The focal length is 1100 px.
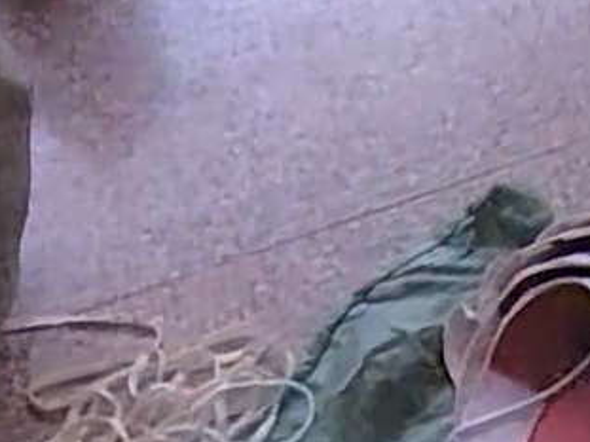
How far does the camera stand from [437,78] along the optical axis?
41.05 inches

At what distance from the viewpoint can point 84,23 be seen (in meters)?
1.143

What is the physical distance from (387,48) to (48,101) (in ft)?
1.104

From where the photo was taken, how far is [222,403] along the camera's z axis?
0.831 meters

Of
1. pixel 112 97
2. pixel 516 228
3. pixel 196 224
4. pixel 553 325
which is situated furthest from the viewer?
pixel 112 97

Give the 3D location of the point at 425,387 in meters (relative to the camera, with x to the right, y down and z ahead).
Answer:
(0.098, 0.124, 0.816)

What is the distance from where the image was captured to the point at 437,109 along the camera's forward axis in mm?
1017

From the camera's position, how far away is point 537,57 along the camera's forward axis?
3.390ft

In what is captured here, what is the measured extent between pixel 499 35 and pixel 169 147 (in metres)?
0.333

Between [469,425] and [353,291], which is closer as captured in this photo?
[469,425]

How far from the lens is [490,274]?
0.844 m

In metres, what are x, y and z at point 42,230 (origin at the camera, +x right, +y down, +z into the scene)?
(-0.224, 0.009, 0.992)

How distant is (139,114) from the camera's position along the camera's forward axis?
1069 mm

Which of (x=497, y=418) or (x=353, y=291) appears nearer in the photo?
(x=497, y=418)

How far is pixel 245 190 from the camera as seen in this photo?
0.978 m

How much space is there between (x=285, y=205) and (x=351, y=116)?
0.117 m

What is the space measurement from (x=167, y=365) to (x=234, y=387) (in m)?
0.063

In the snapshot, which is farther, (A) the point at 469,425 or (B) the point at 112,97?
(B) the point at 112,97

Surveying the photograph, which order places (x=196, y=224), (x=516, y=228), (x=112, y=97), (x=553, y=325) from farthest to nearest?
(x=112, y=97) > (x=196, y=224) > (x=516, y=228) > (x=553, y=325)

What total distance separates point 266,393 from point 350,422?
0.070 meters

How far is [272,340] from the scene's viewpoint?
0.875m

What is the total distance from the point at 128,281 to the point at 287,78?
0.852ft

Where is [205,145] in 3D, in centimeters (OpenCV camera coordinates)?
(-8.2, -7.0, 102.3)
